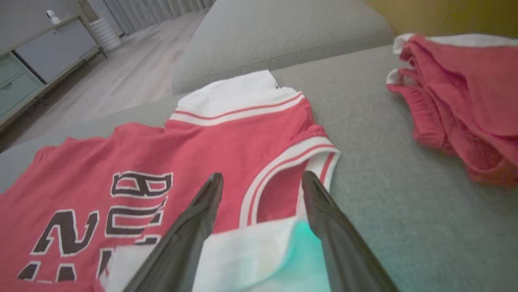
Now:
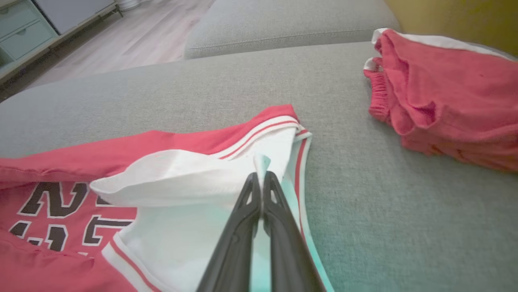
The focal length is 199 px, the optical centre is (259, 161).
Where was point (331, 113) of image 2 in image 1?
[363, 144]
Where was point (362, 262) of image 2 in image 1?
out of view
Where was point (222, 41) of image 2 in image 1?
[210, 70]
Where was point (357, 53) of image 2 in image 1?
[366, 64]
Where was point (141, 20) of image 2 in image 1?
[125, 59]
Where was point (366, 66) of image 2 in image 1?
[388, 80]
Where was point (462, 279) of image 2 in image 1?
out of view
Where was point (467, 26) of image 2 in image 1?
[468, 18]
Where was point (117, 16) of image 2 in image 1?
[102, 58]
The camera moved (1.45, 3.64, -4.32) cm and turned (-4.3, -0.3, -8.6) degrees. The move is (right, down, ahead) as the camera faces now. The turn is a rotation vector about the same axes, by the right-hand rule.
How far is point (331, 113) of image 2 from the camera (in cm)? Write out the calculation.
Match in image 1: (363, 144)
Lens distortion: small
Corrected for the turn = (363, 144) rotated by (4.3, 0.3, 8.6) degrees = (368, 145)
Disparity in x = 368 − 331 = 37 px
Pixels from centre = 368 − 259 = 109 px
Depth = (focal length × move right − pixels from centre × move ahead) ÷ disparity = (199 × 1.45 − 109 × (-4.32)) ÷ 37 = (288.55 − (-470.88)) ÷ 37 = 759.43 ÷ 37 = 20.5 cm
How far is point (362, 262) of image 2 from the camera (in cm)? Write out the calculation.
Match in image 1: out of view, so can't triangulate
Depth by eye ≈ 12.8 cm
